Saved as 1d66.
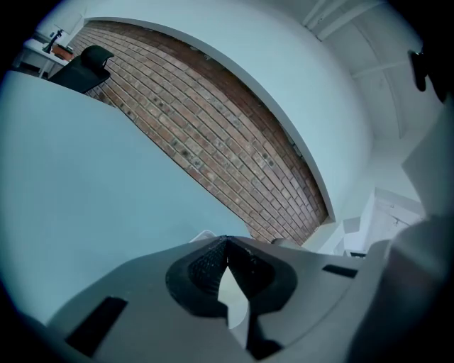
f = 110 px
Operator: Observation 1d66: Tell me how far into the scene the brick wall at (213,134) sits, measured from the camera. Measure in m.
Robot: 0.643
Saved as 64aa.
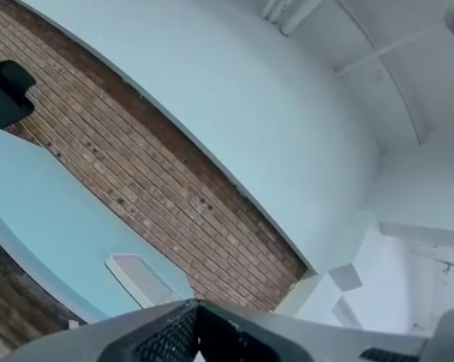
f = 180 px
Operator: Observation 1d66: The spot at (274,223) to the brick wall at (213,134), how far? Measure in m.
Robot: 0.882
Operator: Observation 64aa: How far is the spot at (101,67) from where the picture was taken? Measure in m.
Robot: 1.050
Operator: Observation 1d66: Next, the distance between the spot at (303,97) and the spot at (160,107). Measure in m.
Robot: 0.966
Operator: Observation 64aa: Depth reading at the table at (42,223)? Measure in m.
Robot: 0.325
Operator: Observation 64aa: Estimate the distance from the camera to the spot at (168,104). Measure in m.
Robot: 1.065
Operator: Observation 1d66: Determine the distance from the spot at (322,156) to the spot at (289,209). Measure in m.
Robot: 0.517
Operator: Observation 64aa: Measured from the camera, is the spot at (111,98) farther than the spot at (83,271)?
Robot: yep
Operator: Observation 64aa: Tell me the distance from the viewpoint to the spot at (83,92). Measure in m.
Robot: 0.989
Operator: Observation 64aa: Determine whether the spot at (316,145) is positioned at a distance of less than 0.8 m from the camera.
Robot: nope
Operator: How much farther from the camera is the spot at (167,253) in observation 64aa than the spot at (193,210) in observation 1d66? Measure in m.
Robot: 0.717
